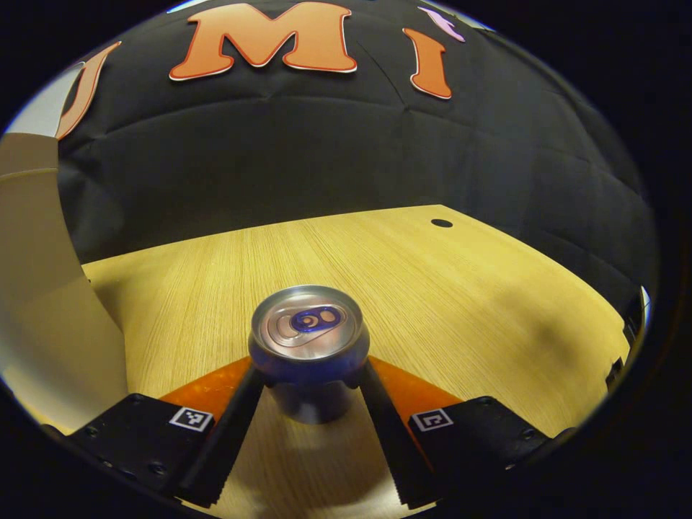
Operator: How far is it from the pop can at 308,339 over to the point at 397,197, in centimetres? Just the number.
Robot: 61.8
Operator: I'd like the distance from the camera to the desktop at 461,288. I need it in centimetres. Just the number.
Robot: 31.8
Operator: Based on this photo, what's the distance between the point at 290,136 and the point at 305,111, in centimetres? Just the number.
Robot: 7.2
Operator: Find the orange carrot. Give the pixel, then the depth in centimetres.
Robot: orange carrot not found
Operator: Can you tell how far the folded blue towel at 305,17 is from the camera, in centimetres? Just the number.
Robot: not visible
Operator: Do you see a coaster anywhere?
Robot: no
Operator: Now determine: the point at 143,289 or the point at 154,313, which is farther from the camera?
Robot: point at 143,289
